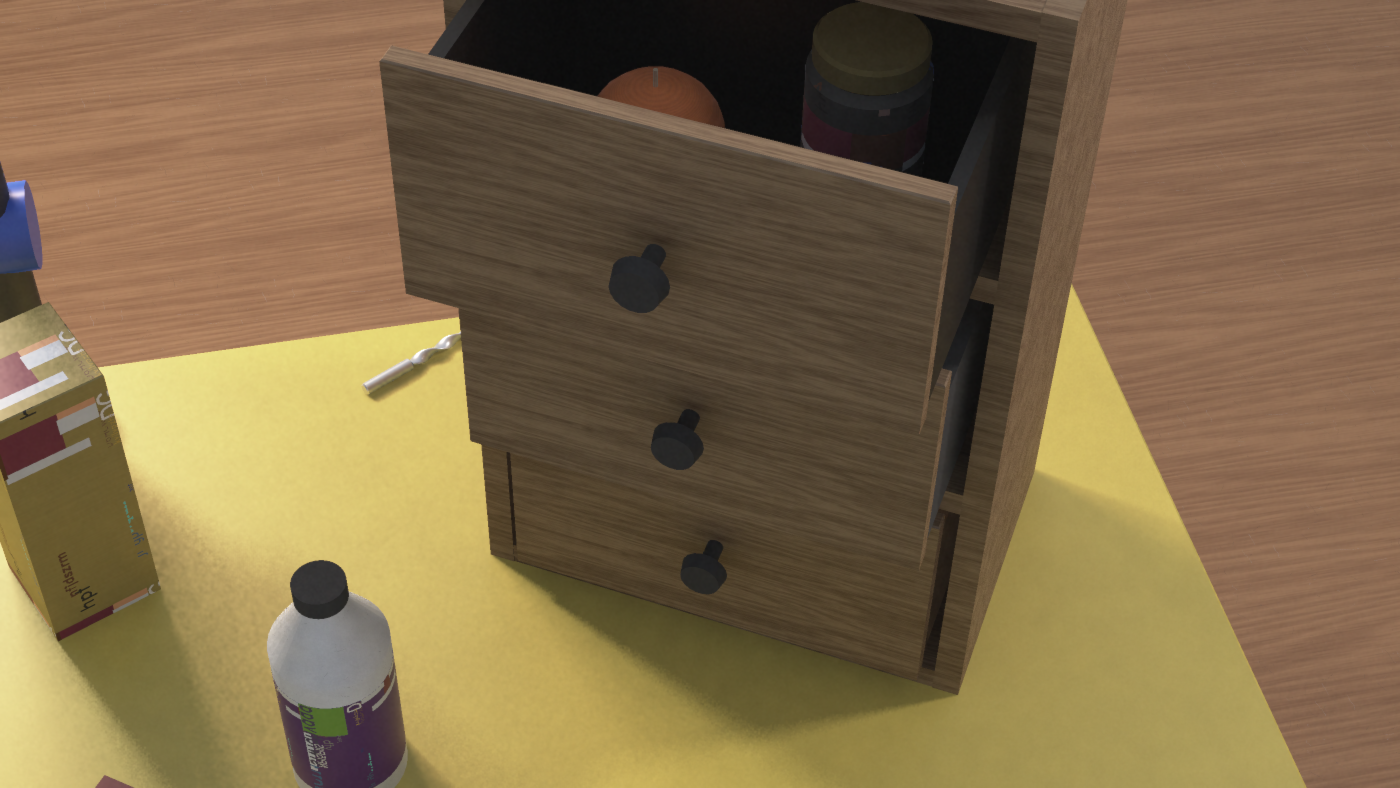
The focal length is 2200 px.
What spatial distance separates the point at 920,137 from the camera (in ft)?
3.561

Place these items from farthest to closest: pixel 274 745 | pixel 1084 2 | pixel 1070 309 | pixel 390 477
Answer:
pixel 1070 309 > pixel 390 477 > pixel 274 745 > pixel 1084 2

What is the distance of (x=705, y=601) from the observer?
1347 millimetres

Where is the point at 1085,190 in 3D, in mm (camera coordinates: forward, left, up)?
(1251, -219, 116)

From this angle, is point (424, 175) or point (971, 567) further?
point (971, 567)

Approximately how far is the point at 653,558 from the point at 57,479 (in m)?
0.352

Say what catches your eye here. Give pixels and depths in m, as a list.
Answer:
- bottle (337,684): 1.196 m

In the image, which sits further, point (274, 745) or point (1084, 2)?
point (274, 745)

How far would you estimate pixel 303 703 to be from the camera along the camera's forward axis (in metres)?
1.209

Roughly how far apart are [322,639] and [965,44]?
1.520 ft

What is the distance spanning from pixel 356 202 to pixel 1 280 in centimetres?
127.1

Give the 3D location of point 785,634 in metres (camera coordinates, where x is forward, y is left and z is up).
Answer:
(1.343, -0.052, -0.147)

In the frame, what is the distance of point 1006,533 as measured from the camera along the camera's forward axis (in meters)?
1.374

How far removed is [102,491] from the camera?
1.301m

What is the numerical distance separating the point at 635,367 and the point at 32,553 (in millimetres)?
407

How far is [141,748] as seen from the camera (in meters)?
1.309

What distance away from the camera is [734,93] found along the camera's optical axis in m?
1.175

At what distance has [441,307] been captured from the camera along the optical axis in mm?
2509
